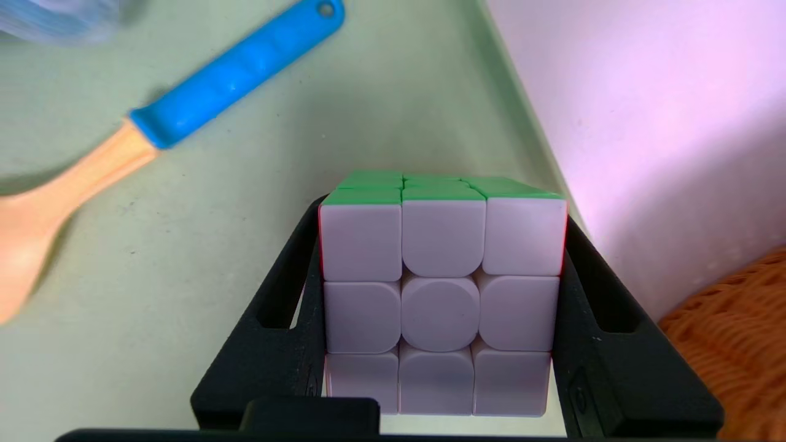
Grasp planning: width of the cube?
around 2.0cm
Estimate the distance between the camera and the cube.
around 10.1cm
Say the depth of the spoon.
around 13.0cm
